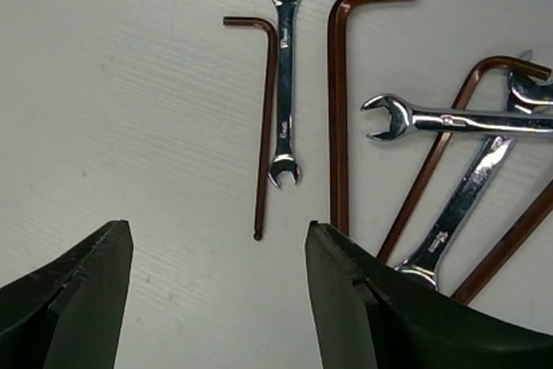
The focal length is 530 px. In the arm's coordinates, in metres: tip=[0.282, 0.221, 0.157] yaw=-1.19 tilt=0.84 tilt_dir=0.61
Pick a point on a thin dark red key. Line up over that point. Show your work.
Thin dark red key: at (267, 122)
Spot straight below the gripper: (287, 184)
Error right in the image ≈ -0.011 m
Error up in the image ≈ 0.035 m
Image right, in the arm's axes = (cos(yaw), sin(yaw)) = (cos(-1.19), sin(-1.19)) = (0.372, -0.928)
Image up, in the arm's axes = (-sin(yaw), cos(yaw)) = (0.928, 0.372)
Move = error right * image right + error up * image up = -0.011 * (0.372, -0.928) + 0.035 * (0.928, 0.372) = (0.028, 0.023) m
Goal = tip + move = (0.282, 0.221) + (0.028, 0.023) = (0.310, 0.244) m
Length of the move = sqrt(0.028^2 + 0.023^2) = 0.036 m
Lined up already (within 0.02 m)? 0.036 >= 0.02, so no
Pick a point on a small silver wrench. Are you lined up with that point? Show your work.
Small silver wrench: at (285, 74)
Spot straight below the gripper: (287, 184)
Error right in the image ≈ -0.001 m
Error up in the image ≈ 0.061 m
Image right, in the arm's axes = (cos(yaw), sin(yaw)) = (cos(-1.19), sin(-1.19)) = (0.372, -0.928)
Image up, in the arm's axes = (-sin(yaw), cos(yaw)) = (0.928, 0.372)
Move = error right * image right + error up * image up = -0.001 * (0.372, -0.928) + 0.061 * (0.928, 0.372) = (0.056, 0.024) m
Goal = tip + move = (0.282, 0.221) + (0.056, 0.024) = (0.338, 0.245) m
Length of the move = sqrt(0.056^2 + 0.024^2) = 0.061 m
Lined up (within 0.02 m)? 0.061 >= 0.02, so no
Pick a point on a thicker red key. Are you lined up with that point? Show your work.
Thicker red key: at (337, 108)
Spot straight below the gripper: (287, 184)
Error right in the image ≈ 0.028 m
Error up in the image ≈ 0.040 m
Image right, in the arm's axes = (cos(yaw), sin(yaw)) = (cos(-1.19), sin(-1.19)) = (0.372, -0.928)
Image up, in the arm's axes = (-sin(yaw), cos(yaw)) = (0.928, 0.372)
Move = error right * image right + error up * image up = 0.028 * (0.372, -0.928) + 0.040 * (0.928, 0.372) = (0.048, -0.011) m
Goal = tip + move = (0.282, 0.221) + (0.048, -0.011) = (0.330, 0.210) m
Length of the move = sqrt(0.048^2 + (-0.011)^2) = 0.049 m
Lined up (within 0.02 m)? 0.049 >= 0.02, so no
